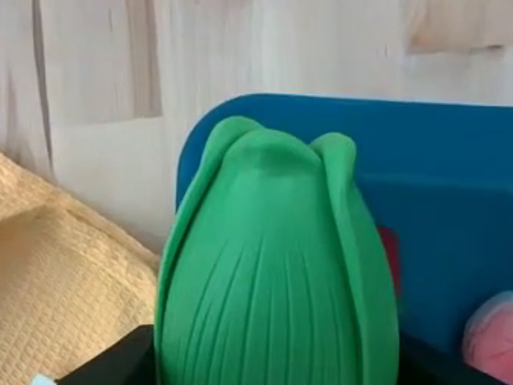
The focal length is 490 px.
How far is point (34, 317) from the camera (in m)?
0.182
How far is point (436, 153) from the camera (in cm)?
16.8
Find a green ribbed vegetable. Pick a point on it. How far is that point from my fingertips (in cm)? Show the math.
Where the fingertips would meet: pixel (267, 348), depth ≈ 11.0 cm
Green ribbed vegetable: pixel (278, 319), depth ≈ 7.7 cm
Forward = object depth - fingertip depth = 7.7 - 11.0 = -3.3 cm
Right of the fingertips ≈ -0.1 cm
Down from the fingertips ≈ -1.0 cm
Total distance = sqrt(forward^2 + right^2 + down^2) = sqrt((-3.3)^2 + (-0.1)^2 + (-1.0)^2) = 3.4 cm
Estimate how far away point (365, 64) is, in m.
0.173
